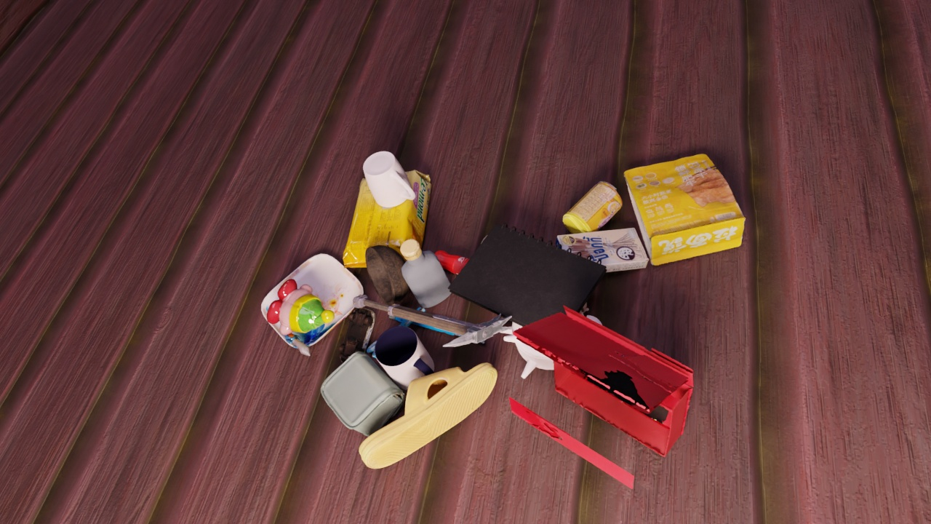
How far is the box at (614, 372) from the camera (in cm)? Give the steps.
Edge pixels: (516, 330), (683, 432)
True size ≈ 27.7 cm
Apparent size = √((683 - 516)² + (432 - 330)²) = 196 px
Focal length ≈ 670 px
Distance = focal length × true size / apparent size = 670 × 27.7 / 196 = 94.7 cm
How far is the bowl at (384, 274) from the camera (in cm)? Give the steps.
Edge pixels: (381, 245), (391, 304)
True size ≈ 11.6 cm
Apparent size = √((391 - 381)² + (304 - 245)²) = 60 px
Distance = focal length × true size / apparent size = 670 × 11.6 / 60 = 129.5 cm
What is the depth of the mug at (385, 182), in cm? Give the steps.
Edge pixels: (374, 153), (398, 205)
True size ≈ 11.7 cm
Apparent size = √((398 - 374)² + (205 - 153)²) = 57 px
Distance = focal length × true size / apparent size = 670 × 11.7 / 57 = 137.5 cm
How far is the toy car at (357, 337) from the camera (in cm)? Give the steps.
Edge pixels: (357, 309), (344, 360)
True size ≈ 10.1 cm
Apparent size = √((357 - 344)² + (360 - 309)²) = 53 px
Distance = focal length × true size / apparent size = 670 × 10.1 / 53 = 127.7 cm
